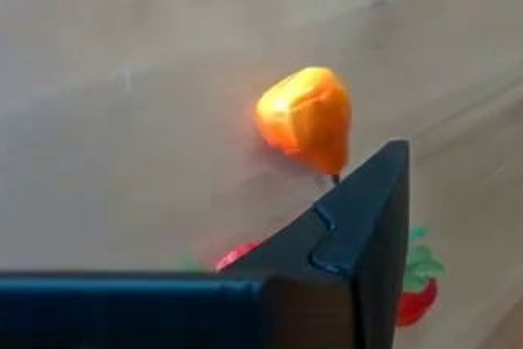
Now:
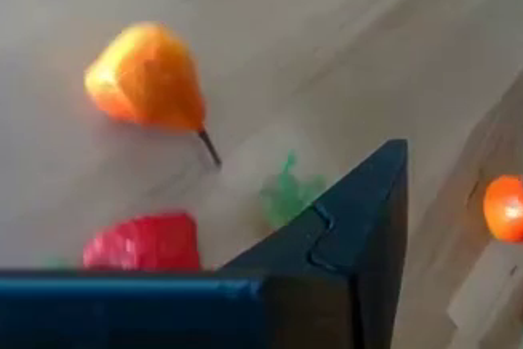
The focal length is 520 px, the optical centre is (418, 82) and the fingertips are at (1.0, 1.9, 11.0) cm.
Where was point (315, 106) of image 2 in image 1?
[439, 178]
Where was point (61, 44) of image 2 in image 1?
[242, 66]
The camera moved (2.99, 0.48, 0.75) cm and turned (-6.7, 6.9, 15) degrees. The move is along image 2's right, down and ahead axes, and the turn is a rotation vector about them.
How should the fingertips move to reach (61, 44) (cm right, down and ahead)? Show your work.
Same point in image 1: (242, 66)
Lens distortion: small
Corrected for the turn = (242, 66) rotated by (6.7, -6.9, -15) degrees = (162, 60)
Disparity in x = 162 - 61 = 101 px
Pixels from centre = 162 - 418 = -256 px
Depth = (focal length * move right - pixels from centre * move ahead) / disparity = (520 * 2.99 - (-256) * 0.75) / 101 = (1554.8 - (-192)) / 101 = 1746.8 / 101 = 17.3 cm
Right of the camera ≈ -12.1 cm
Down from the camera ≈ -1.3 cm
Offset = (right, down, depth) - fingertips = (-12.1, -1.3, 17.3) - (1.0, 1.9, 11.0) = (-13.1, -3.2, 6.3) cm
Between the fingers? no
